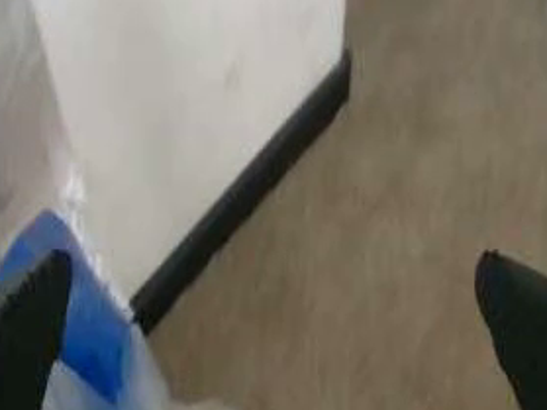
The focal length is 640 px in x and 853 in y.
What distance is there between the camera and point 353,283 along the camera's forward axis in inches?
26.79

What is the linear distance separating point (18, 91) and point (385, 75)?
537mm

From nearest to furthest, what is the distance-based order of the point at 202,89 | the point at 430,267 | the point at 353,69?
the point at 202,89 → the point at 430,267 → the point at 353,69

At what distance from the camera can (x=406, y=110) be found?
805 millimetres

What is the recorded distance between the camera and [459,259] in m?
0.70

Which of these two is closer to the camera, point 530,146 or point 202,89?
point 202,89

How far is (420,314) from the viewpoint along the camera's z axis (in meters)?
0.66

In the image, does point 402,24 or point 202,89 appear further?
point 402,24

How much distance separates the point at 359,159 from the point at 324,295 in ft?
0.49

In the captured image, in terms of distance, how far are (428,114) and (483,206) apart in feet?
0.39

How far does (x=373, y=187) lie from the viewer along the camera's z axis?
2.447 feet

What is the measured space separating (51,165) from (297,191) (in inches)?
13.61

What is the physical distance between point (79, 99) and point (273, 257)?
0.29 meters

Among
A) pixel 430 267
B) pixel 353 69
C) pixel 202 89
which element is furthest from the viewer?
pixel 353 69

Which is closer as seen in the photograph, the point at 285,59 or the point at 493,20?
the point at 285,59

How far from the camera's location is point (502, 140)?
0.78 metres

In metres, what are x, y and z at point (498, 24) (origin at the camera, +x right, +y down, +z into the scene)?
(0.294, -0.175, 0.883)

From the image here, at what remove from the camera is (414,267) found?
2.269ft

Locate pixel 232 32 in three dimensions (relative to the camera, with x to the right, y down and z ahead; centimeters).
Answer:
(-3.7, -11.4, 58.0)

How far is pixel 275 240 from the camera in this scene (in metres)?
0.71

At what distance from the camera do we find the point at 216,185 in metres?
0.66

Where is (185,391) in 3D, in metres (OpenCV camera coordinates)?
(-0.087, 0.139, 0.618)
